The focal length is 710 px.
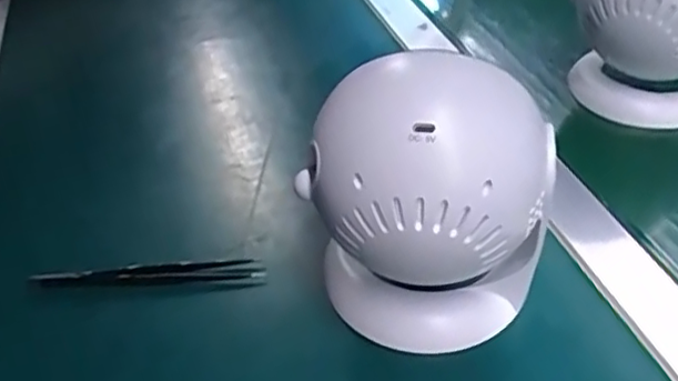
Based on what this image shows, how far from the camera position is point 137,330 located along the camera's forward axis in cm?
38.5

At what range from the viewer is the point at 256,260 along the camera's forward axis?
421mm

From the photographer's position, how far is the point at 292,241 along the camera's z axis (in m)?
0.432

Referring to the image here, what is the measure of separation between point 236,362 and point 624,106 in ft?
1.200

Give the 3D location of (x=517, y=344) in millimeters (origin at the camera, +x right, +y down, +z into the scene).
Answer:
(91, 79, 363)

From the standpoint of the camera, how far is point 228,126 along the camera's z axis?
53.8 centimetres

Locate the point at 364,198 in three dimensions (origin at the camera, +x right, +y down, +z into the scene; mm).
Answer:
(11, 3, 314)

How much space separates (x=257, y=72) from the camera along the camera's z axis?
0.611 metres

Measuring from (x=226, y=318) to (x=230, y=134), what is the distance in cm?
17.7

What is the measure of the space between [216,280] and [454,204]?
163 millimetres

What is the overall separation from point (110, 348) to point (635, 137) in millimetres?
407

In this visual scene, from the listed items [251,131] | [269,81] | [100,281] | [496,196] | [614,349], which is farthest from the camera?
[269,81]

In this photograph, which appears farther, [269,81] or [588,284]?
[269,81]

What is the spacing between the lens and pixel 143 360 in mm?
373

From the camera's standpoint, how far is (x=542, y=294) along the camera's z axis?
38.3cm

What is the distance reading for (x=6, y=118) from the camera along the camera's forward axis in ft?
2.005

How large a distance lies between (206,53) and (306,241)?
288mm

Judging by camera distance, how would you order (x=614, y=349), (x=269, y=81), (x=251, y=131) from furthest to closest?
(x=269, y=81) > (x=251, y=131) > (x=614, y=349)

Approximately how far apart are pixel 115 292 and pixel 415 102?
20.8 centimetres

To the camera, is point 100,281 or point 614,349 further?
point 100,281

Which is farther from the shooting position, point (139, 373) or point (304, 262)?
point (304, 262)

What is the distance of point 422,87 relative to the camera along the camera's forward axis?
12.47 inches

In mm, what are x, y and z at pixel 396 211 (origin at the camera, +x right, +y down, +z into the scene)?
(25, 9, 309)
